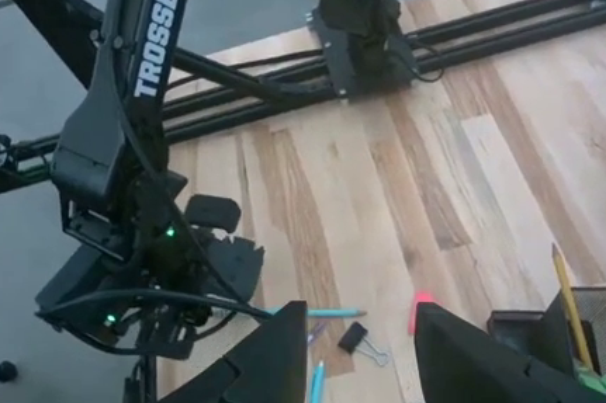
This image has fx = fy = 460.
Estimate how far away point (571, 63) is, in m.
0.646
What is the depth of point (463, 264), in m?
0.537
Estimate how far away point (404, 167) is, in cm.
61.6
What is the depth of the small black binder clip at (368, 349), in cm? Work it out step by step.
Actual size: about 5.5 cm
Endpoints: (346, 333), (387, 363)
Apparent size = sqrt((387 - 346)^2 + (363 - 333)^2) = 51 px
Distance from the camera = focal length * actual size / apparent size = 460 * 5.5 / 51 = 49.6 cm
